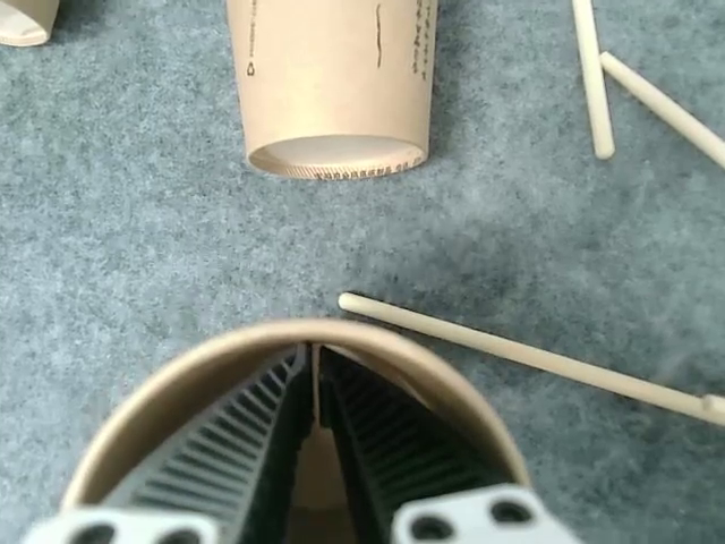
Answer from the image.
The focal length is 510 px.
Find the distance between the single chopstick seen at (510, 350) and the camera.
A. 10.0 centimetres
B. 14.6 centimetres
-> B
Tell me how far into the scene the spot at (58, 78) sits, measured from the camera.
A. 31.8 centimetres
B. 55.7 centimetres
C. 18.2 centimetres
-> C
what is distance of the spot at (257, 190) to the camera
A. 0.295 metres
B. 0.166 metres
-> B
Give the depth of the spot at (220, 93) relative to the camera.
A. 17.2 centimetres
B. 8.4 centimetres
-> A
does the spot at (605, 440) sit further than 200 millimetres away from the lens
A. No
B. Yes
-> A
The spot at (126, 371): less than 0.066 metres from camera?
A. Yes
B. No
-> B
